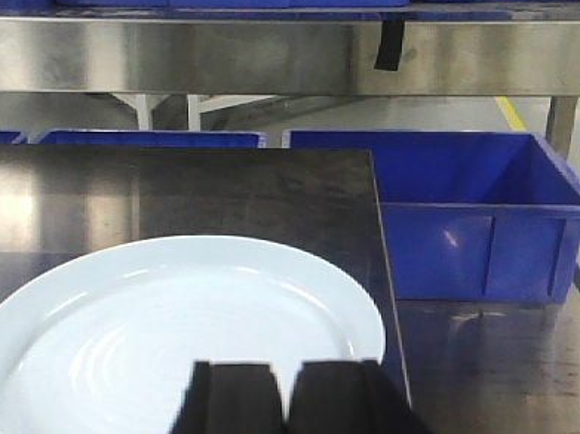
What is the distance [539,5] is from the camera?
703 millimetres

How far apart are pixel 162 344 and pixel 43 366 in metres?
0.054

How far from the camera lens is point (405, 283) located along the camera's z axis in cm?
111.5

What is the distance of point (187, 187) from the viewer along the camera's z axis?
52.4 centimetres

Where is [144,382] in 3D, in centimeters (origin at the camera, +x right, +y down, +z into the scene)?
(-6.5, 7.4, 32.8)

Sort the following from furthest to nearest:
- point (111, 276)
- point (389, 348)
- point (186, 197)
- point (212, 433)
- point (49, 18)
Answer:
point (49, 18) → point (186, 197) → point (111, 276) → point (389, 348) → point (212, 433)

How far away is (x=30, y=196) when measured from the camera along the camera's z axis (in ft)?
1.677

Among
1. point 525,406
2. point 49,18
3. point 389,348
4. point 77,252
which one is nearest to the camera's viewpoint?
point 389,348

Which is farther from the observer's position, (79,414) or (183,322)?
(183,322)

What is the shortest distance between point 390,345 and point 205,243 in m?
0.123

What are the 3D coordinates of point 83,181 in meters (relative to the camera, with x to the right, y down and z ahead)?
(-0.150, -0.026, 0.534)

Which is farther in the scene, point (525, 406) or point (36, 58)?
point (525, 406)

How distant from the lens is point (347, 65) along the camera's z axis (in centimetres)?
56.3

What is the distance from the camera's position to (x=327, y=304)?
0.376 metres

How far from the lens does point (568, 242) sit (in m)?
1.068

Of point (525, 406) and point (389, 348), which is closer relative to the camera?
point (389, 348)

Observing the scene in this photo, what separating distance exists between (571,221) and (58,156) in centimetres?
75.3

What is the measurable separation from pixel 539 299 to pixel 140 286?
33.46 inches

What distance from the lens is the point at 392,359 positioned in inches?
13.29

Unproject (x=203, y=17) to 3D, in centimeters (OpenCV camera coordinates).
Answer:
(-6.7, -15.7, 57.8)

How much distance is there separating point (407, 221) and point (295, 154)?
51.7 cm

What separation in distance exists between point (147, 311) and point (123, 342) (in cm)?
2.6

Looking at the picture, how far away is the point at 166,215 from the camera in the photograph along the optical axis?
48.5 cm
